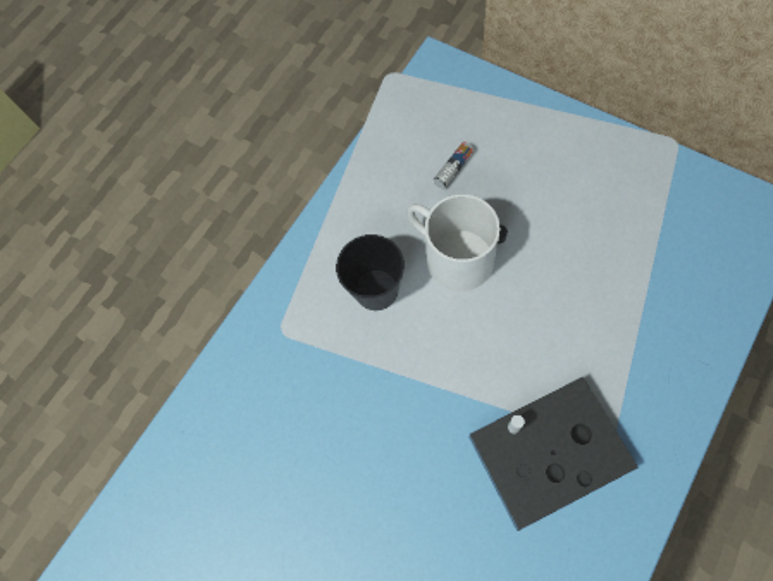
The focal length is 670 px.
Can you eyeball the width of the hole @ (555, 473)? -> 0.02 m.
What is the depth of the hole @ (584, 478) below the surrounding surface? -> 0.01 m.
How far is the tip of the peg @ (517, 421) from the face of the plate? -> 0.04 m.
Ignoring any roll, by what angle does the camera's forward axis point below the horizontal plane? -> 70°.
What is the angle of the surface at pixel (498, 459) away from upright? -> 90°.
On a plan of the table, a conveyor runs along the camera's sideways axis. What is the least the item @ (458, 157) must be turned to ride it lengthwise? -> 54°.
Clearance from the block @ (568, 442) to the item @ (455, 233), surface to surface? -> 0.16 m.
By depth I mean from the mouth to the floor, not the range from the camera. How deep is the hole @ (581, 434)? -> 0.02 m.
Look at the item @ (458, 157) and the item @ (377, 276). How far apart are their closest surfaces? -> 0.13 m.
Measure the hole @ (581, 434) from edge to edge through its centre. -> 0.02 m.
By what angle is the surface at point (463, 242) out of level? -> 1°.
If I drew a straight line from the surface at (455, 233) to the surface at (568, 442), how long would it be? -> 0.29 m.
